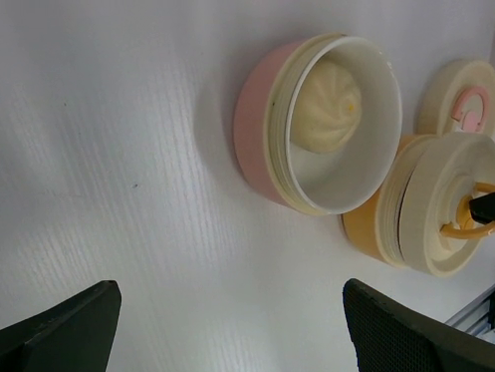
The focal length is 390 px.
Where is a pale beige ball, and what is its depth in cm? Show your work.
Location: (325, 95)
Opposite edges: (314, 153), (341, 66)
Apparent size = sqrt((341 - 314)^2 + (153 - 66)^2) = 91 px
Actual size ≈ 5.6 cm
Depth = focal length * actual size / apparent size = 390 * 5.6 / 91 = 24.0 cm
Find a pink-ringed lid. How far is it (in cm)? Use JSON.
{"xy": [469, 100], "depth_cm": 37.7}
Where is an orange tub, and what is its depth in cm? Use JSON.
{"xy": [370, 227], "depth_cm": 31.7}
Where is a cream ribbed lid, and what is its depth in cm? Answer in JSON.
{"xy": [444, 199], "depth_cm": 29.3}
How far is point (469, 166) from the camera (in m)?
0.295
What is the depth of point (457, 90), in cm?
36.7
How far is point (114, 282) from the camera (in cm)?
14.6
